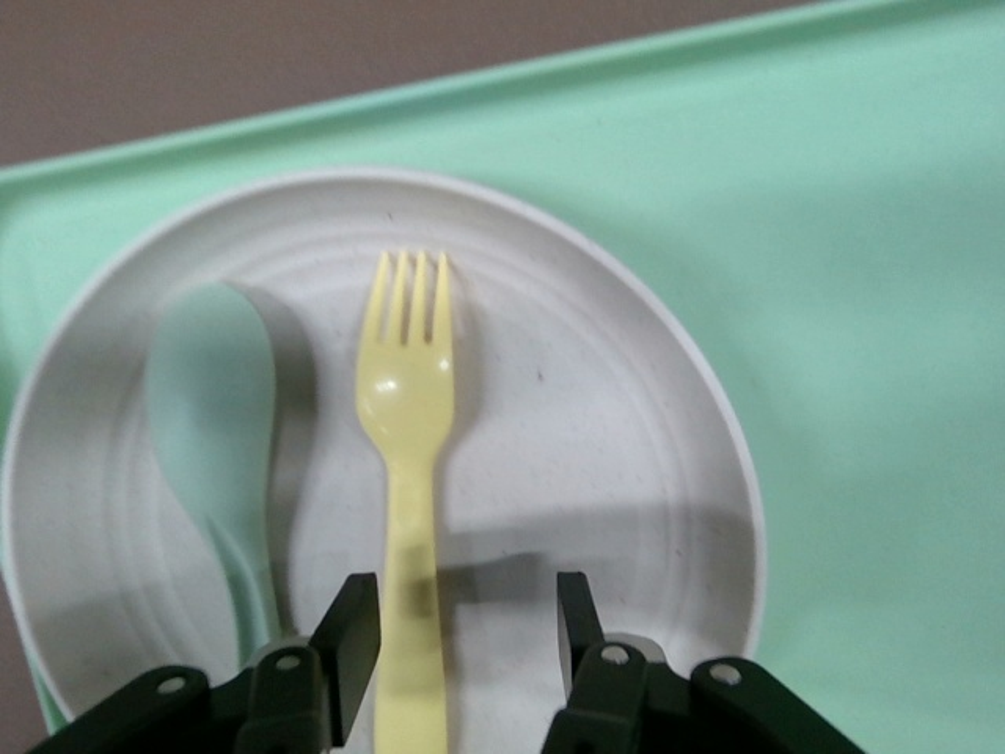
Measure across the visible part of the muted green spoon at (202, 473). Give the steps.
Real span ~ 2.6 cm
Edges: (163, 474), (268, 473)
Span in pixels = sqrt((268 - 163)**2 + (474 - 473)**2) = 105 px
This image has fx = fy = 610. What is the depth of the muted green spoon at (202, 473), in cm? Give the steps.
Depth = focal length * real span / span in pixels = 610 * 2.6 / 105 = 15.1 cm
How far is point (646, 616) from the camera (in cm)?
17.6
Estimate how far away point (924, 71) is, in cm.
15.1
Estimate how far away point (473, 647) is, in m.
0.18
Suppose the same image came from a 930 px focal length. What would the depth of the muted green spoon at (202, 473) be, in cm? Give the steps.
Depth = focal length * real span / span in pixels = 930 * 2.6 / 105 = 23.0 cm
